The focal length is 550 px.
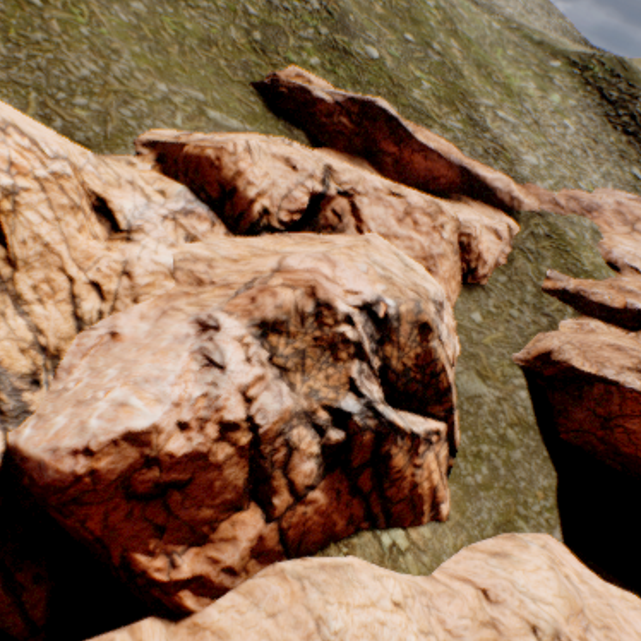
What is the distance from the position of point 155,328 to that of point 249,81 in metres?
22.1

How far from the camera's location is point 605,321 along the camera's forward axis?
31.9 meters

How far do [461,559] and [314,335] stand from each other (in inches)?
396

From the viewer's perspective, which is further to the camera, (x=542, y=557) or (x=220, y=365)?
(x=542, y=557)

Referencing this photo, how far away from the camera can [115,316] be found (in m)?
18.2

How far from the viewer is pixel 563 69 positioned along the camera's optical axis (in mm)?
57721

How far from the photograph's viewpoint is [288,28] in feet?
128

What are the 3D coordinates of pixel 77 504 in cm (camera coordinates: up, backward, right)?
(-450, -1292, -588)

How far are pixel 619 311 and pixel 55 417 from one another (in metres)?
30.3

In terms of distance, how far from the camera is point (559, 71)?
5754 centimetres

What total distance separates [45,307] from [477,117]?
36267 mm

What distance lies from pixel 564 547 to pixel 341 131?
82.9 feet

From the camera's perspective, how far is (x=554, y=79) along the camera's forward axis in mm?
55656

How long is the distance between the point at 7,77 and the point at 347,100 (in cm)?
1761

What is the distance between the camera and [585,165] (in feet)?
156

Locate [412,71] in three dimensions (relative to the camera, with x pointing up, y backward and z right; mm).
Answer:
(18345, -42983, 6839)

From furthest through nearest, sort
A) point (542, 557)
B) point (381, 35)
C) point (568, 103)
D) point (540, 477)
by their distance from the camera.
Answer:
point (568, 103) → point (381, 35) → point (540, 477) → point (542, 557)

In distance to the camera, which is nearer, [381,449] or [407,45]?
[381,449]

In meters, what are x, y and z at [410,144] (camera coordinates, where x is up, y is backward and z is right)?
(10.12, -33.36, 5.28)

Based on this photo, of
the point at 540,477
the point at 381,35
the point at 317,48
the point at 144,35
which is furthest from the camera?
the point at 381,35

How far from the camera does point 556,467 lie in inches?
976

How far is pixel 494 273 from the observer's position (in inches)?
1279

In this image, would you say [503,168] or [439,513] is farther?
[503,168]
